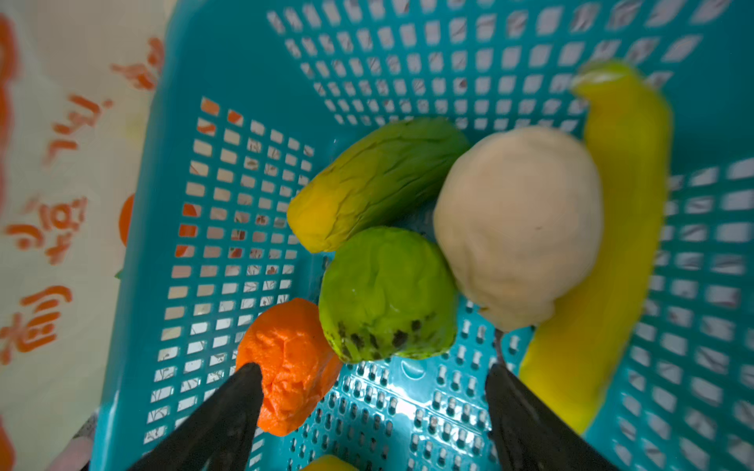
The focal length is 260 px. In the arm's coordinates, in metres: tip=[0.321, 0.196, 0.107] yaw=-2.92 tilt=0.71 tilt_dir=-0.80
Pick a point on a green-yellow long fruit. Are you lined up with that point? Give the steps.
Green-yellow long fruit: pixel (374, 183)
Going straight down, the gripper lands at: (391, 359)
Gap right in the image ≈ -0.016 m
Gap up in the image ≈ 0.079 m
Image right, in the arm's axes = (cos(yaw), sin(yaw)) = (cos(-2.92), sin(-2.92)) = (-0.976, -0.220)
Image up, in the arm's axes = (-sin(yaw), cos(yaw)) = (0.220, -0.976)
Move = gap right × image right + gap up × image up = -0.016 × (-0.976, -0.220) + 0.079 × (0.220, -0.976) = (0.033, -0.074) m
Goal = tip + move = (0.321, 0.196) + (0.033, -0.074) = (0.354, 0.122) m
Length of the move = √(0.033² + (-0.074)²) = 0.081 m
Lined up (within 0.02 m)? 0.081 ≥ 0.02, so no
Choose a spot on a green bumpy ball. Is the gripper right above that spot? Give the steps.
Green bumpy ball: pixel (388, 293)
Going straight down, the gripper lands at: (391, 359)
Gap right in the image ≈ 0.001 m
Gap up in the image ≈ 0.026 m
Image right, in the arm's axes = (cos(yaw), sin(yaw)) = (cos(-2.92), sin(-2.92)) = (-0.976, -0.220)
Image up, in the arm's axes = (-sin(yaw), cos(yaw)) = (0.220, -0.976)
Move = gap right × image right + gap up × image up = 0.001 × (-0.976, -0.220) + 0.026 × (0.220, -0.976) = (0.005, -0.026) m
Goal = tip + move = (0.321, 0.196) + (0.005, -0.026) = (0.326, 0.170) m
Length of the move = √(0.005² + (-0.026)²) = 0.026 m
Lined up (within 0.02 m)? 0.026 ≥ 0.02, so no
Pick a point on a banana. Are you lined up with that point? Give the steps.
Banana: pixel (604, 244)
Going straight down, the gripper lands at: (391, 359)
Gap right in the image ≈ 0.087 m
Gap up in the image ≈ 0.045 m
Image right, in the arm's axes = (cos(yaw), sin(yaw)) = (cos(-2.92), sin(-2.92)) = (-0.976, -0.220)
Image up, in the arm's axes = (-sin(yaw), cos(yaw)) = (0.220, -0.976)
Move = gap right × image right + gap up × image up = 0.087 × (-0.976, -0.220) + 0.045 × (0.220, -0.976) = (-0.075, -0.063) m
Goal = tip + move = (0.321, 0.196) + (-0.075, -0.063) = (0.246, 0.133) m
Length of the move = √((-0.075)² + (-0.063)²) = 0.098 m
Lined up (within 0.02 m)? 0.098 ≥ 0.02, so no
